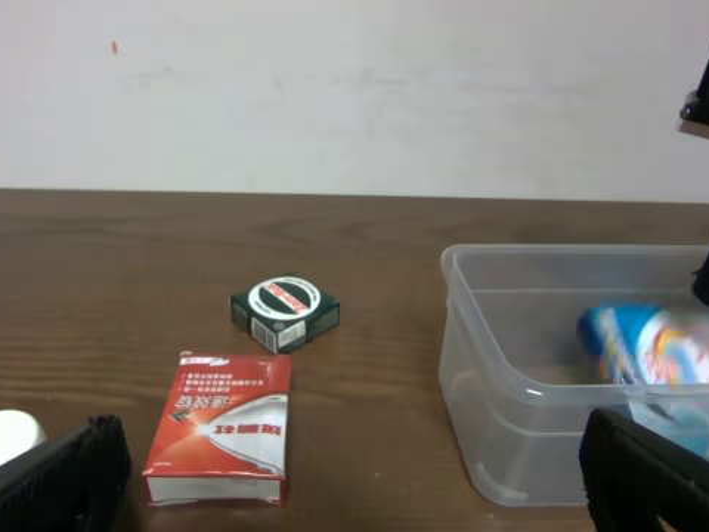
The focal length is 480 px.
camera to the red box @ (219, 429) distance pls
Answer in centimetres. Tell me briefly. Roughly 26.1cm from the viewpoint.
Under 140cm from the camera, the surface at (19, 145)? Answer yes or no. yes
Which one's nearer, the surface at (632, 324) or the surface at (562, 327)? Tell me briefly. The surface at (632, 324), by the look of it.
How much farther from the viewer is the surface at (634, 86) than the surface at (525, 359)? Answer in centimetres. Tell me briefly. The surface at (634, 86) is 21.4cm farther back.
For this image, determine the depth of the surface at (650, 458). Answer in centimetres. Tell me briefly. Looks like 7.8cm.
What's the depth to the surface at (132, 96)? Answer in centimetres. Tell me briefly. The camera is 54.4cm from the surface at (132, 96).
